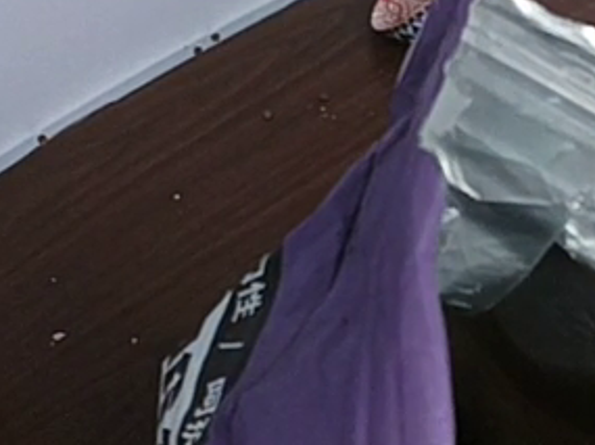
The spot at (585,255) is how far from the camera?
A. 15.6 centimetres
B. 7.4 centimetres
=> A. 15.6 centimetres
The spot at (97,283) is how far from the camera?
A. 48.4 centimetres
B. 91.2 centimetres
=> A. 48.4 centimetres
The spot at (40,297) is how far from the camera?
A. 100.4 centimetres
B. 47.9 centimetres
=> B. 47.9 centimetres
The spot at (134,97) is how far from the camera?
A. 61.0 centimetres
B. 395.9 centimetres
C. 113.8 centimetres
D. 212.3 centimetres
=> A. 61.0 centimetres
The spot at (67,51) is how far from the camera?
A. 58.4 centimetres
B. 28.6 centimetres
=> A. 58.4 centimetres
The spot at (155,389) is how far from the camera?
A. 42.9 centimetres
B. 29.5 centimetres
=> A. 42.9 centimetres
